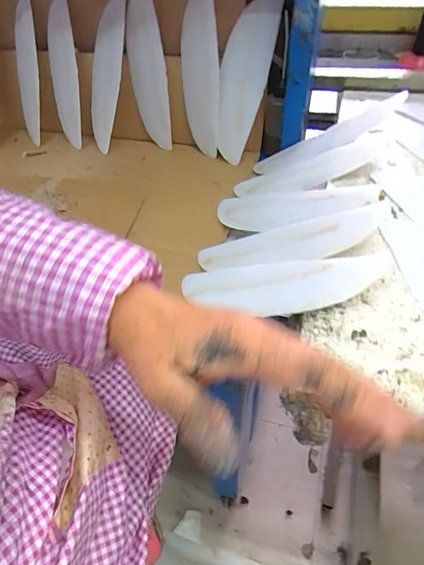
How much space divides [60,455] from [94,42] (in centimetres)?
65.9

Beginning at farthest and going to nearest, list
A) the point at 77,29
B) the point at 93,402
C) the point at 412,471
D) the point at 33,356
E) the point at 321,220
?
the point at 412,471, the point at 77,29, the point at 33,356, the point at 321,220, the point at 93,402

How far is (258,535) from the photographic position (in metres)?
0.864

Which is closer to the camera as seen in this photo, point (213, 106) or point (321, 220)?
point (321, 220)

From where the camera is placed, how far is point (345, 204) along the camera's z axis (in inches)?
17.54

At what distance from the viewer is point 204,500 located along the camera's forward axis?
0.909 metres

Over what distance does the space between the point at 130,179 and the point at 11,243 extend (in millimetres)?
426

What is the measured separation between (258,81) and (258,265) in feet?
1.680

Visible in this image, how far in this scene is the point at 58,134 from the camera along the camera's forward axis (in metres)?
0.738

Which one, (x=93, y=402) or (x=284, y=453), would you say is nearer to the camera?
(x=93, y=402)

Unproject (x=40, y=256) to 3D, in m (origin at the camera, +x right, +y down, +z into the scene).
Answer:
(-0.102, -0.015, 0.231)

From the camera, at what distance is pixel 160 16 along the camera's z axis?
640mm

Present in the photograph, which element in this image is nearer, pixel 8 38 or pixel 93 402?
pixel 93 402

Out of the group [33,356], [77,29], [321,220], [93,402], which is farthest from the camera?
[77,29]

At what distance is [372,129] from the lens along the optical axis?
0.529 m

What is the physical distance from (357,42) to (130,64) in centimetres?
41.8

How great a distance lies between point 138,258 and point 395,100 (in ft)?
1.554

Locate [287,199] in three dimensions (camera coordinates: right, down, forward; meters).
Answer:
(0.095, -0.105, 0.520)

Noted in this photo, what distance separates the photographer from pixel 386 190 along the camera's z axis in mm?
457

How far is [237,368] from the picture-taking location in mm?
186

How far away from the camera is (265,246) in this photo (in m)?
0.465

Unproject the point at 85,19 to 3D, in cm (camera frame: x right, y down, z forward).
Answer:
(-20.7, -42.5, 66.6)

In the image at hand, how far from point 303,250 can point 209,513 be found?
2.451 feet
